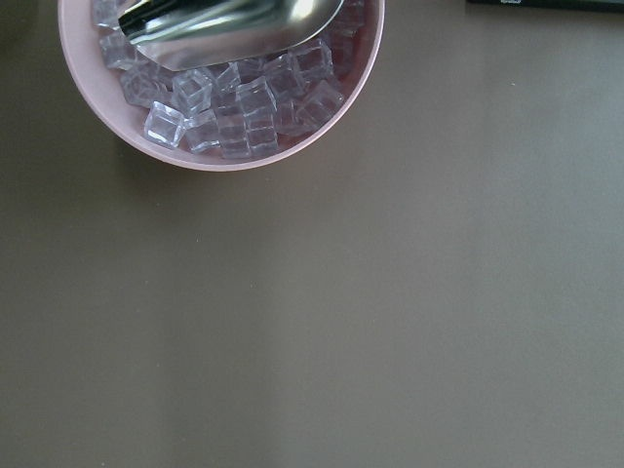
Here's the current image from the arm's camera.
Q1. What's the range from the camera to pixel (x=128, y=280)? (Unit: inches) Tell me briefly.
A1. From where the picture was taken, pixel (x=128, y=280) is about 14.6 inches away.

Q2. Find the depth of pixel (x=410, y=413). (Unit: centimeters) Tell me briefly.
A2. Pixel (x=410, y=413) lies at roughly 36.7 centimeters from the camera.

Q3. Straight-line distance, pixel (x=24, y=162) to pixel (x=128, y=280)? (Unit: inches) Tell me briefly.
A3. The actual distance between pixel (x=24, y=162) and pixel (x=128, y=280) is close to 5.1 inches.

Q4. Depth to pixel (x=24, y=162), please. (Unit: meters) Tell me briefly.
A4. Along the camera's viewing axis, pixel (x=24, y=162) is 0.372 meters out.

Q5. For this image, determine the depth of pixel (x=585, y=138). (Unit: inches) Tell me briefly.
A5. Along the camera's viewing axis, pixel (x=585, y=138) is 14.2 inches out.

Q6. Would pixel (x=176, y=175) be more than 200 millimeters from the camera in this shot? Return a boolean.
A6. true

